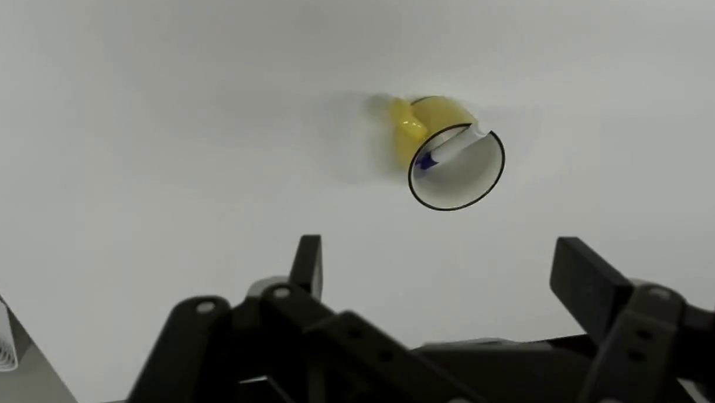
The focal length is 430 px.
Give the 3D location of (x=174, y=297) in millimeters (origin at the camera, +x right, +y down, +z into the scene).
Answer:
(-240, 126, 564)

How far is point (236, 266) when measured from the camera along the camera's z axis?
0.551 meters

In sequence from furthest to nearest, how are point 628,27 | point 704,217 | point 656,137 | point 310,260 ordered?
point 704,217, point 656,137, point 628,27, point 310,260

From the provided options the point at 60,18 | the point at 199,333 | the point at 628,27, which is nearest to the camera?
the point at 199,333

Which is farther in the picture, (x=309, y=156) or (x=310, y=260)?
(x=309, y=156)

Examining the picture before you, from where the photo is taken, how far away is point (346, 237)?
55.2 cm

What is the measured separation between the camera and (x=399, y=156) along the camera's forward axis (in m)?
0.483

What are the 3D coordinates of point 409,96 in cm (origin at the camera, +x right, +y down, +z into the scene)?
(5.4, -11.1, 45.2)

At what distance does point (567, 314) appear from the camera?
2.416ft

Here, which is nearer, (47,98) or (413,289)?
(47,98)

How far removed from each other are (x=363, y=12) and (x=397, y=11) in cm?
3.2

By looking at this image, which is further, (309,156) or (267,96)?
(309,156)

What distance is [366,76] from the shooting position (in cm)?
43.3

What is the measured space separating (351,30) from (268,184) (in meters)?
0.189

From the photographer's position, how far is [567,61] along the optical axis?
458 millimetres

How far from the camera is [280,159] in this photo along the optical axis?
18.53 inches

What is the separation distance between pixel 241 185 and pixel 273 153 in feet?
0.180

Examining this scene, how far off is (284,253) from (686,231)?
1.976ft

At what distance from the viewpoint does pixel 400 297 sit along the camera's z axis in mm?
638

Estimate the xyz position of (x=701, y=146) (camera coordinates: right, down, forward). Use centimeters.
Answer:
(44.7, -7.1, 55.8)

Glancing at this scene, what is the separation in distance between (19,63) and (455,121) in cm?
38.7

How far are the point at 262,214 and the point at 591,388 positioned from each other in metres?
0.462

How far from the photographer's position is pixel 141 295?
55.3 centimetres
